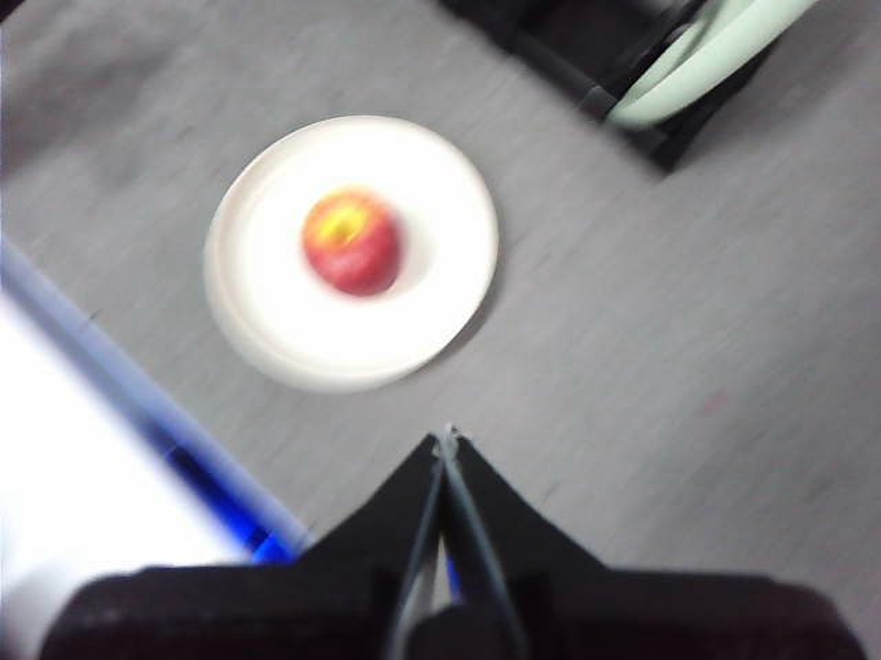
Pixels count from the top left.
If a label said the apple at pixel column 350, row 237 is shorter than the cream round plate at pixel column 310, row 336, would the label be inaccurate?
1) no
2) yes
1
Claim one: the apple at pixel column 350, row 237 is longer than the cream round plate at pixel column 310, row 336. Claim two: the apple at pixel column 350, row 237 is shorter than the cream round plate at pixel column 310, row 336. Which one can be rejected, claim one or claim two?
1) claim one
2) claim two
1
